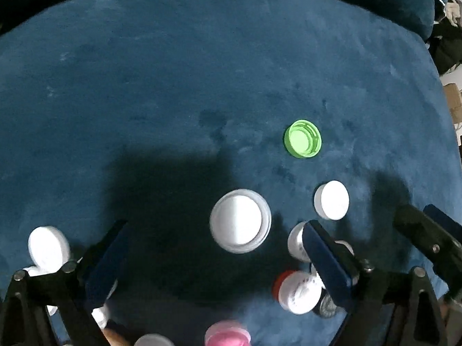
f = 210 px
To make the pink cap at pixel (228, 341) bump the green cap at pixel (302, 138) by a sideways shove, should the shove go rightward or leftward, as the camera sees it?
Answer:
rightward
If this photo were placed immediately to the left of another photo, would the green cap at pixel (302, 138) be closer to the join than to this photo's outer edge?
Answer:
yes
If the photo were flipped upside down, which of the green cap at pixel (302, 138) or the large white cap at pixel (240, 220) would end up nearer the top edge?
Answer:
the large white cap
